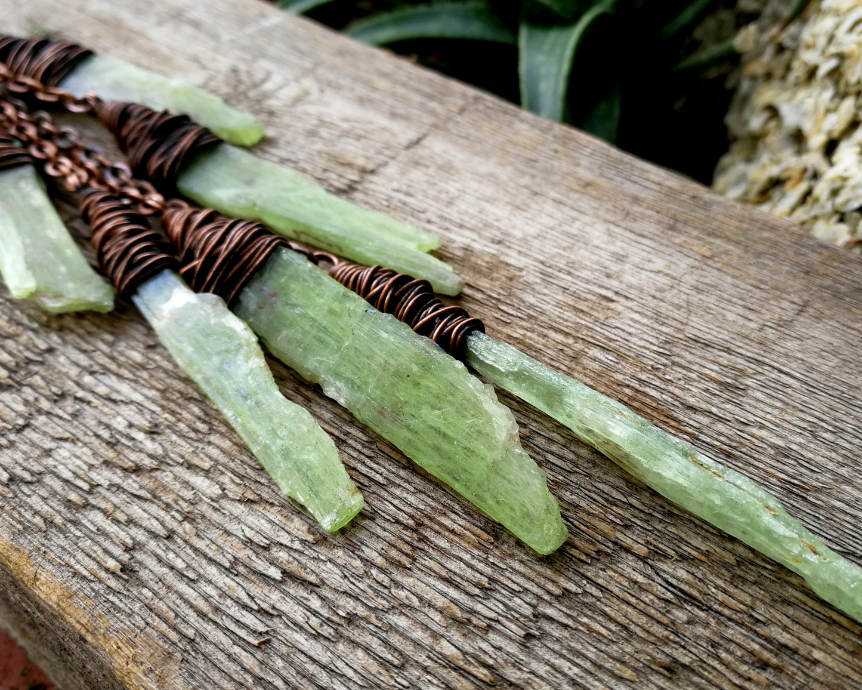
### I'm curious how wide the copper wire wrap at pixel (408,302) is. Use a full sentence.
The copper wire wrap at pixel (408,302) is approximately 0.005 m in width.

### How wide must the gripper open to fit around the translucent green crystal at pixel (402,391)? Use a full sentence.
The translucent green crystal at pixel (402,391) is roughly 0.011 m across.

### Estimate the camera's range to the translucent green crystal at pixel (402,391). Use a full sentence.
The z-distance from the camera to the translucent green crystal at pixel (402,391) is 0.104 m.

